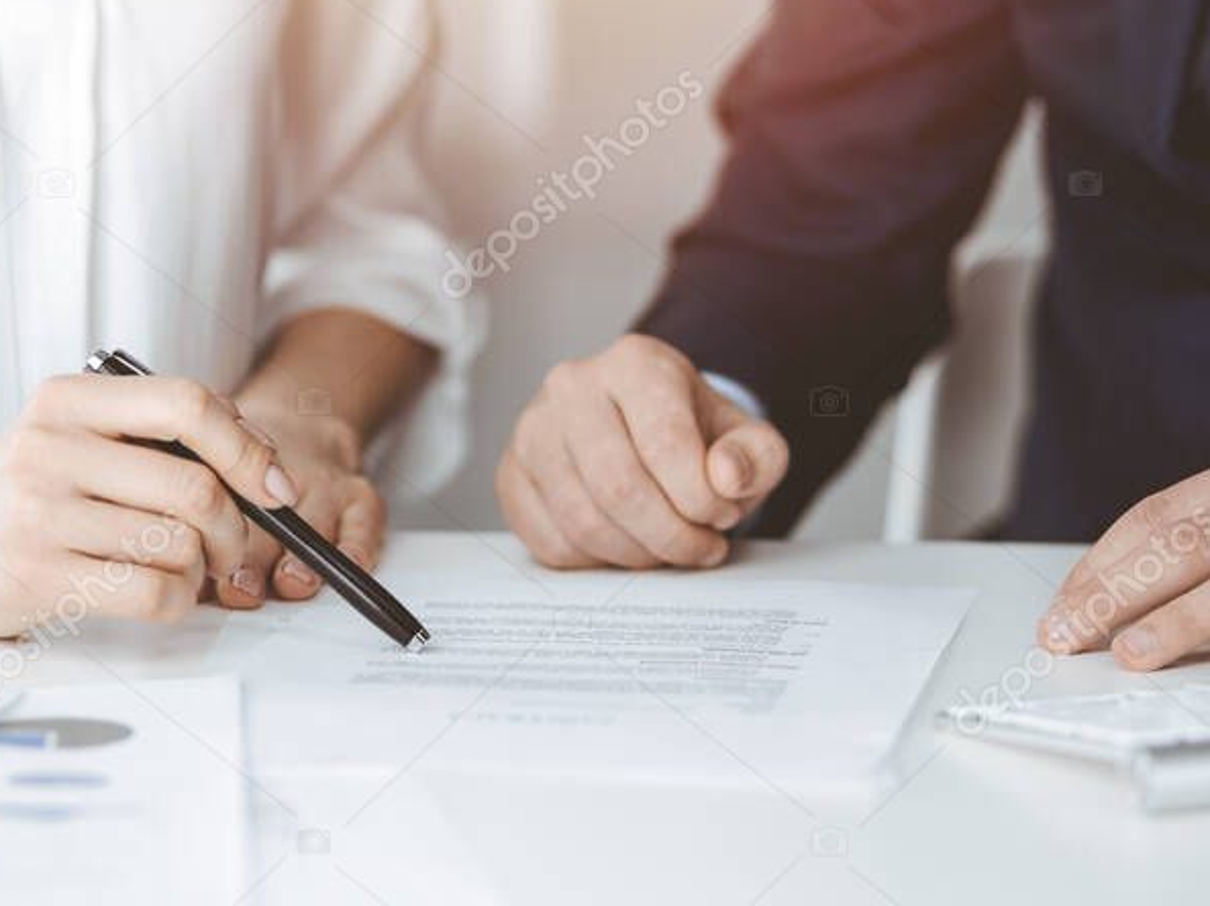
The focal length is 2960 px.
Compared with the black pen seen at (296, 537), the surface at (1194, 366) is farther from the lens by 0.31 m.
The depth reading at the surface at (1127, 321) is 1.24 m.
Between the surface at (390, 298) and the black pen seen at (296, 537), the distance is 0.32 m.
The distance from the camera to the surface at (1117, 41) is 1.20 m.
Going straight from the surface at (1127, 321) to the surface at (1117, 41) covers 0.12 m.
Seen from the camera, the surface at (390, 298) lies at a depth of 1.21 m.
